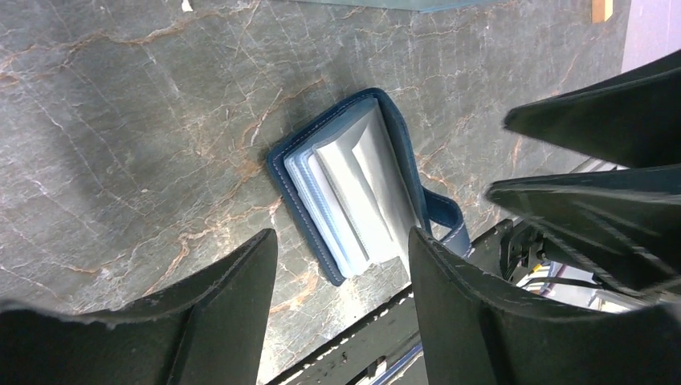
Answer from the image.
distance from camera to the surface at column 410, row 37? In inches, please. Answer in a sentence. The surface at column 410, row 37 has a depth from the camera of 9.3 inches.
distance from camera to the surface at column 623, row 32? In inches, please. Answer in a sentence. The surface at column 623, row 32 has a depth from the camera of 20.0 inches.
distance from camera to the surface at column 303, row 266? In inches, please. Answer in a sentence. The surface at column 303, row 266 has a depth from the camera of 8.5 inches.
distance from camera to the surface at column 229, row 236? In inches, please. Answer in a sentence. The surface at column 229, row 236 has a depth from the camera of 7.2 inches.
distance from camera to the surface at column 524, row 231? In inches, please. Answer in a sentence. The surface at column 524, row 231 has a depth from the camera of 15.6 inches.
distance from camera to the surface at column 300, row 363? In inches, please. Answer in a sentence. The surface at column 300, row 363 has a depth from the camera of 9.2 inches.
